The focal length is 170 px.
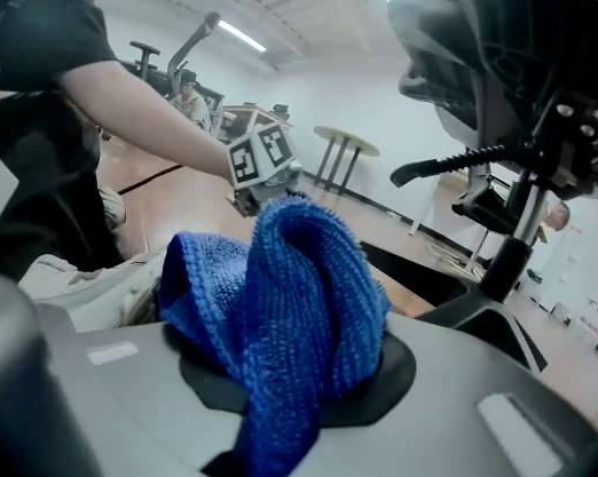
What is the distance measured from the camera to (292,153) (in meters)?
0.242

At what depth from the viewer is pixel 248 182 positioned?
0.210 meters

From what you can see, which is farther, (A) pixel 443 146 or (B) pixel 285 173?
(A) pixel 443 146

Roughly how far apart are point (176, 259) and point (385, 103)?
328.1 cm

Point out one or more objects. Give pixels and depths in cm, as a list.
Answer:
- cloth (281, 293): 6.1 cm

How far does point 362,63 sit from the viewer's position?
6.813 feet

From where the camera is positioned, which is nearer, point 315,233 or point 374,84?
point 315,233

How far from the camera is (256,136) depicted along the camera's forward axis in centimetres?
18.9

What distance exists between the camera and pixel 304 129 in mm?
2796

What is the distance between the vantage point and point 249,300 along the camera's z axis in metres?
0.062

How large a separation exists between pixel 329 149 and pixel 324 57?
2.252m

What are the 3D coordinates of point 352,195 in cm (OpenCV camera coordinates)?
(84.1, -67.3, 259.5)

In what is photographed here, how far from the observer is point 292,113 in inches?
112.40

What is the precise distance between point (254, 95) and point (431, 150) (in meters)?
3.917

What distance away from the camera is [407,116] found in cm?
198.2

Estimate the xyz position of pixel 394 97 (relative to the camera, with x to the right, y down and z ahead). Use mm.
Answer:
(1553, -2195, 1995)

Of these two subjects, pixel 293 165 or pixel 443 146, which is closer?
pixel 293 165

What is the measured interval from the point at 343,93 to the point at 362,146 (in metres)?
1.338
